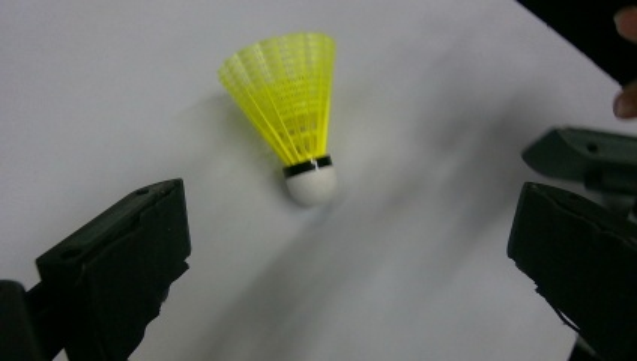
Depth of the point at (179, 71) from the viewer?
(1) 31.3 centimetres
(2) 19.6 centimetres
(2)

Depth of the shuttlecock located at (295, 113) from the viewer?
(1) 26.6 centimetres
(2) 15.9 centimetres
(2)

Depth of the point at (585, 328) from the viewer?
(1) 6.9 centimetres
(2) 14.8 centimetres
(1)

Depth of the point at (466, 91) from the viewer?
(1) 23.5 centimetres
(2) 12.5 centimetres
(1)

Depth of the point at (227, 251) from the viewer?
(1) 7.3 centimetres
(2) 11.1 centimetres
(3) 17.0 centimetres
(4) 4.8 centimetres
(3)

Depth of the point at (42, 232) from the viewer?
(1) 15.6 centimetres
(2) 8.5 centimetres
(1)

